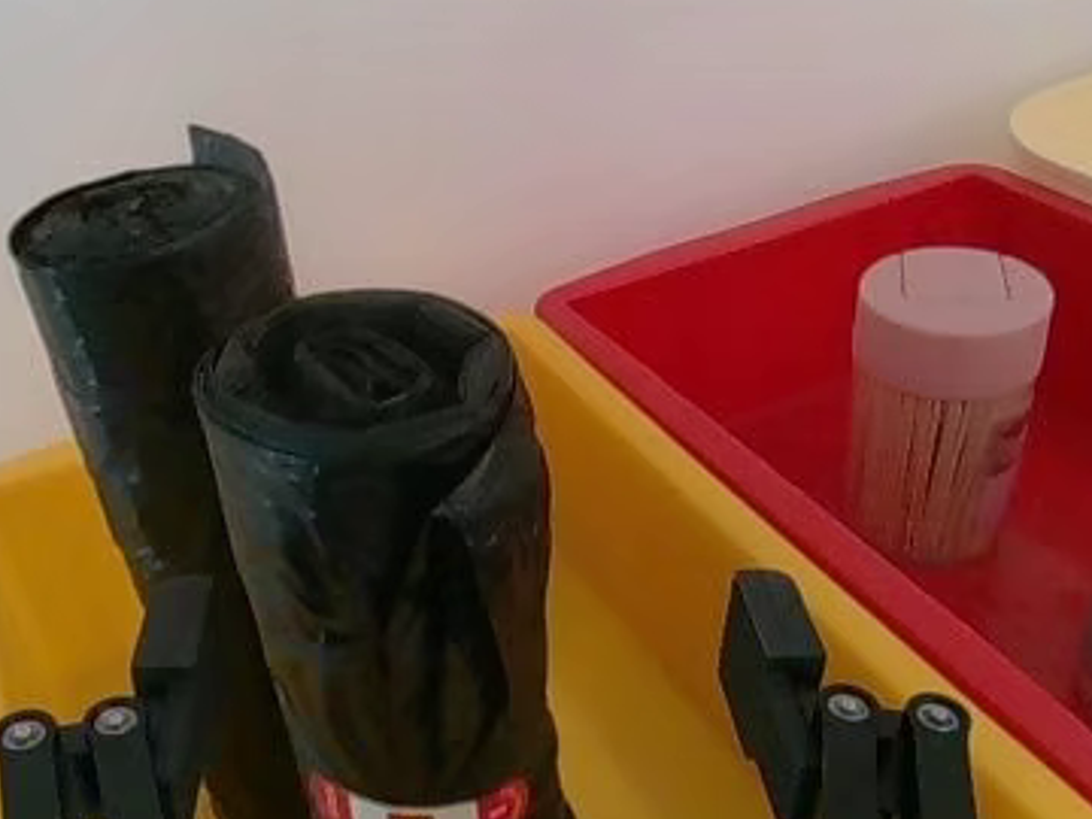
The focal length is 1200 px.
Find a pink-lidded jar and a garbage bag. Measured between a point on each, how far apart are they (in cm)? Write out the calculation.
Pink-lidded jar: at (953, 323), depth ≈ 30.9 cm
Garbage bag: at (365, 414), depth ≈ 15.3 cm
Gap in the image plane ≈ 14.4 cm
Depth gap = 30.9 − 15.3 = 15.6 cm
Straight-line distance = √(gap in the image plane² + depth gap²) = √(14.4² + 15.6²) = 21.2 cm
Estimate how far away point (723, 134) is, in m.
0.448
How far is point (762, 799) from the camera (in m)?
0.294
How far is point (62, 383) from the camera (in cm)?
22.1
